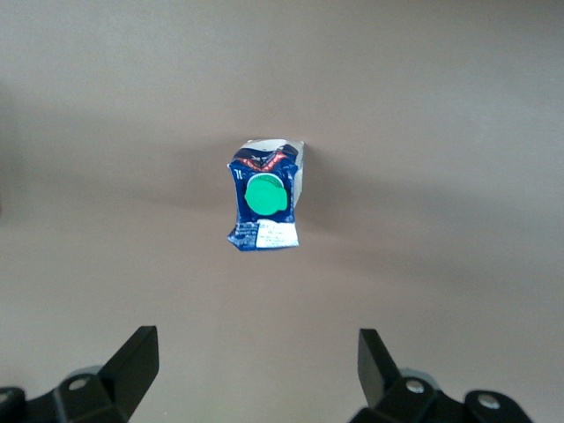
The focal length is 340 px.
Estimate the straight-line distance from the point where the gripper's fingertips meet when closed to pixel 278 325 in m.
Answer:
0.39

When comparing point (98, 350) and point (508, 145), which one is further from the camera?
point (98, 350)

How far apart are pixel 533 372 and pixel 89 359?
73.1cm

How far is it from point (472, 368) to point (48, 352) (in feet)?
2.32

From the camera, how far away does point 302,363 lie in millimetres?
556

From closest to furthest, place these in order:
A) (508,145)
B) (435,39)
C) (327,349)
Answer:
(435,39) < (508,145) < (327,349)

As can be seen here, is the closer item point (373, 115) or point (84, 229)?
point (373, 115)

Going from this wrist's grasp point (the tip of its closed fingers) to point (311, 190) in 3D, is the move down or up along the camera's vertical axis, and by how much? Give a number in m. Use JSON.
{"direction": "up", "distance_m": 0.090}

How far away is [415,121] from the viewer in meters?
0.44

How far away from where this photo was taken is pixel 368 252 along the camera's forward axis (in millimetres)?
493

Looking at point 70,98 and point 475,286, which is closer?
point 70,98

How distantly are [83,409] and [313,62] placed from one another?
418 millimetres

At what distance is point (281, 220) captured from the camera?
0.28 metres

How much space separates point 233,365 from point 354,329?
0.21 metres

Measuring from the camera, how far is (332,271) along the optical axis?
1.657 feet

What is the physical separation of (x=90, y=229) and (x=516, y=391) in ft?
2.36

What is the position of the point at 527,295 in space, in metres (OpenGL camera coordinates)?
(0.359, -0.122, -0.499)

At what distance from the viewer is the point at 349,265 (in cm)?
50.1

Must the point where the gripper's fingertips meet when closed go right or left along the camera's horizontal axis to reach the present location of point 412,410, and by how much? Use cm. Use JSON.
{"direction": "right", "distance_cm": 4.7}

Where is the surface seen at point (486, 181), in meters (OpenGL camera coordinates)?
(0.272, 0.041, -0.454)

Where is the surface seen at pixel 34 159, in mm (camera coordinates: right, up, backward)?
(-354, 75, -480)

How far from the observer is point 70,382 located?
0.11 metres

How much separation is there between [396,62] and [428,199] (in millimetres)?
184

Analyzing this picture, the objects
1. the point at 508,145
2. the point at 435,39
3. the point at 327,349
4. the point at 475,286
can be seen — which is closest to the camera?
the point at 435,39

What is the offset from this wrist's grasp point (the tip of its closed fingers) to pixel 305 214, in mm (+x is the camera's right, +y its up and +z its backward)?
(40, 57, -317)

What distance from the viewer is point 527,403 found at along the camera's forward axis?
0.55 m

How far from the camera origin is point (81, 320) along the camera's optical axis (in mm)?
556
